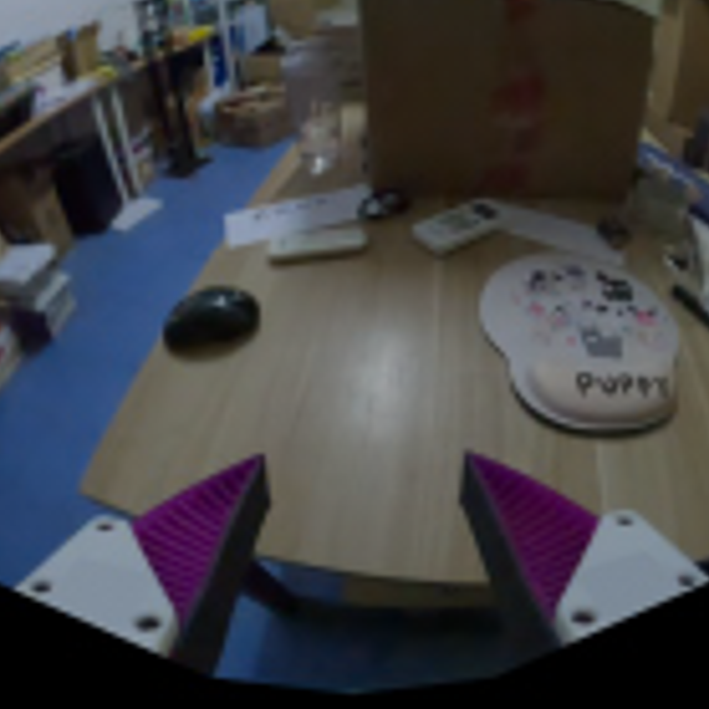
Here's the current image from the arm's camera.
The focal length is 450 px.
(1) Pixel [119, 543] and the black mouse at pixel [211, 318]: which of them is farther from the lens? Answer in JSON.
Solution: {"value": "black mouse at pixel [211, 318]"}
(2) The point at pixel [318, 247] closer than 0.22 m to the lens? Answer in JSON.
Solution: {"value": false}
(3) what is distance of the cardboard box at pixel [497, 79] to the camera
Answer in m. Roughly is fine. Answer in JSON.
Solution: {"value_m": 0.47}
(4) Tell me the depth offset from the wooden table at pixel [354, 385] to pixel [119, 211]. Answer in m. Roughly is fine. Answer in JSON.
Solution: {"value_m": 1.74}
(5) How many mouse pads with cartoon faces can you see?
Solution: Just one.
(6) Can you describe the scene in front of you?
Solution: I'm facing a light wooden desk in a cluttered room with a blue floor. On the desk are a black computer mouse, a pale mouse pad with cartoon faces, a few pale objects and a big cardboard box at the back. More boxes and another desk are in the background.
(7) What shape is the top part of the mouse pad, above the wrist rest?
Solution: It is roughly round.
